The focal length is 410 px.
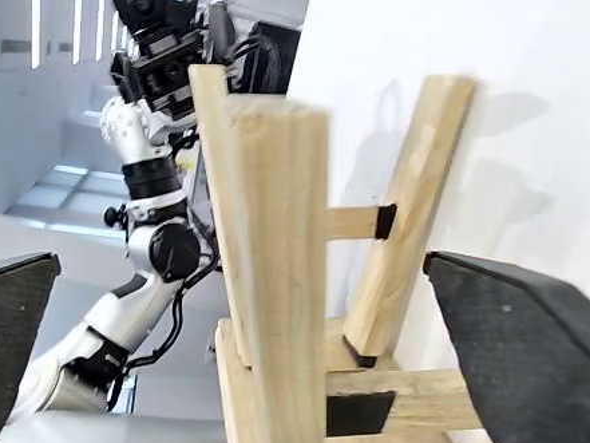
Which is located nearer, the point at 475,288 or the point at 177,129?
the point at 475,288

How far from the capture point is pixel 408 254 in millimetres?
334

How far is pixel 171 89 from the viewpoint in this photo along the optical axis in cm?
34.6

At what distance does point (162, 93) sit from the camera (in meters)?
0.345

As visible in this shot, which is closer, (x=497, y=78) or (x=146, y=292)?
(x=497, y=78)

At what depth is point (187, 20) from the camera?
342 mm

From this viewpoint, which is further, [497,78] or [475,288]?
[497,78]

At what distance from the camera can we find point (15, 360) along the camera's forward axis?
0.075m

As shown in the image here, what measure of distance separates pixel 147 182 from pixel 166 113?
0.305ft

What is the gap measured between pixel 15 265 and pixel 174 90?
295 millimetres

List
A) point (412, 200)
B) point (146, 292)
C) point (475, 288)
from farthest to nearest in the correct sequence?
point (146, 292) > point (412, 200) > point (475, 288)

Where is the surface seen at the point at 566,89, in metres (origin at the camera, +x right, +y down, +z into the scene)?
(0.149, -0.073, 0.248)

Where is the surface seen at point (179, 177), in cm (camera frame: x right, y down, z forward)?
(-13.0, -5.0, 44.7)

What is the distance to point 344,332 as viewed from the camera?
366 mm

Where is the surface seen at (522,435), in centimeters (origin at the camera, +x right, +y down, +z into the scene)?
(3.7, 3.5, 7.0)

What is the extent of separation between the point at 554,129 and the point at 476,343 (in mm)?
214

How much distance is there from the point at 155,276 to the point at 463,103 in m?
0.327

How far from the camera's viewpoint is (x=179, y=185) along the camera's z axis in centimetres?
44.1

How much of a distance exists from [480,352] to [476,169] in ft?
0.803

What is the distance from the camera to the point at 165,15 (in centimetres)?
34.0

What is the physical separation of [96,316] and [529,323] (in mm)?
420

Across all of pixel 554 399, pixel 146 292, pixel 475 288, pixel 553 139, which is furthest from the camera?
pixel 146 292

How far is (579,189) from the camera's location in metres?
0.232
